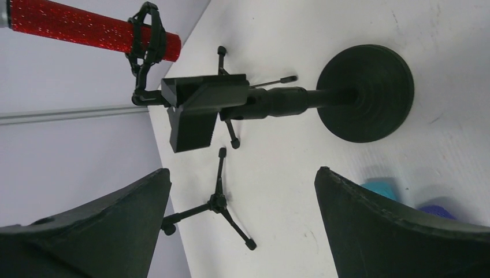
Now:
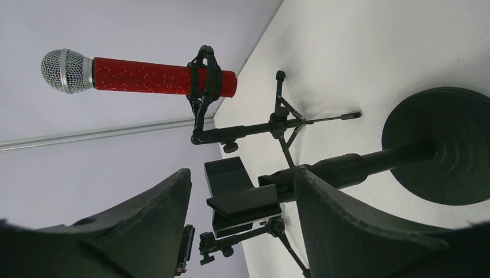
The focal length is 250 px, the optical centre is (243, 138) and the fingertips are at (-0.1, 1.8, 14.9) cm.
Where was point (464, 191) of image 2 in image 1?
[377, 128]
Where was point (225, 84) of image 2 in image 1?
[169, 45]
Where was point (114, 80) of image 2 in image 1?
[39, 21]
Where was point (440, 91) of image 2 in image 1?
[360, 46]
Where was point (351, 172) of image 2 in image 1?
[296, 98]
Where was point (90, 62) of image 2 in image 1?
out of view
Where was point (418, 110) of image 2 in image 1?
[343, 64]
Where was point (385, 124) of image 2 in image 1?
[320, 75]
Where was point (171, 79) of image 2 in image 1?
[110, 30]
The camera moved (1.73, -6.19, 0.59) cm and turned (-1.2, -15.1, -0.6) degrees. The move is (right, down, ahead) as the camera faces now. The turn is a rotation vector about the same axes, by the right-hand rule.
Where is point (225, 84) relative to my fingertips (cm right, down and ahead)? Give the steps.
In image 1: (169, 45)
Lens distortion: small
With the camera's turn undone = (169, 45) rotated by (1.2, 15.1, 0.6) degrees = (238, 42)
Shift in y = 42 - 84 = -42 px
Pixels from centre = 42 - 138 = -96 px
Depth = (focal length * move down - pixels from centre * move ahead) / shift = (250 * (-6.19) - (-96) * 0.59) / (-42) = (-1547.5 - (-56.64)) / (-42) = -1490.86 / (-42) = 35.5 cm
Right of the camera = (x - centre x) * depth / focal length = (225 - 243) * 35.5 / 250 = -2.6 cm
Down from the camera = (y - centre y) * depth / focal length = (84 - 138) * 35.5 / 250 = -7.7 cm
Offset = (right, down, depth) - fingertips = (-2.6, -7.7, 35.5) - (-0.1, 1.8, 14.9) = (-2.5, -9.5, 20.6) cm
Would closing now pinch that exact spot? no
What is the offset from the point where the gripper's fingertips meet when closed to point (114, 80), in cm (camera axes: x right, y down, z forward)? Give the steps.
In image 1: (39, 21)
Lens distortion: small
With the camera's turn undone = (39, 21) rotated by (1.2, 15.1, 0.6) degrees = (131, 31)
Shift in y = 31 - 80 = -49 px
Pixels from centre = 31 - 138 = -107 px
Depth = (focal length * move down - pixels from centre * move ahead) / shift = (250 * (-6.19) - (-107) * 0.59) / (-49) = (-1547.5 - (-63.13)) / (-49) = -1484.37 / (-49) = 30.3 cm
Right of the camera = (x - centre x) * depth / focal length = (114 - 243) * 30.3 / 250 = -15.6 cm
Down from the camera = (y - centre y) * depth / focal length = (80 - 138) * 30.3 / 250 = -7.0 cm
Offset = (right, down, depth) - fingertips = (-15.6, -7.0, 30.3) - (-0.1, 1.8, 14.9) = (-15.5, -8.8, 15.4) cm
Would closing now pinch that exact spot? no
